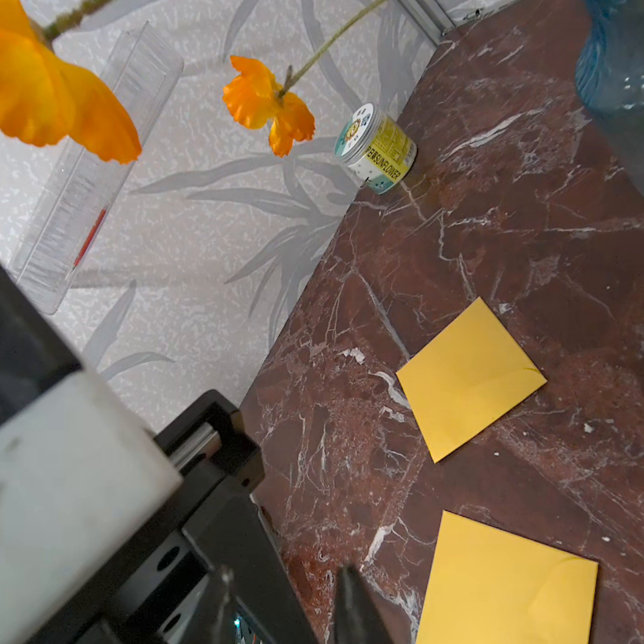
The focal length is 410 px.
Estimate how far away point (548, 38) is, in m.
0.453
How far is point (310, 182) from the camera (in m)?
0.708
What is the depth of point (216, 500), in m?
0.117
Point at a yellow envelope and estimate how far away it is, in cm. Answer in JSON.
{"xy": [504, 632], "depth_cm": 27.1}
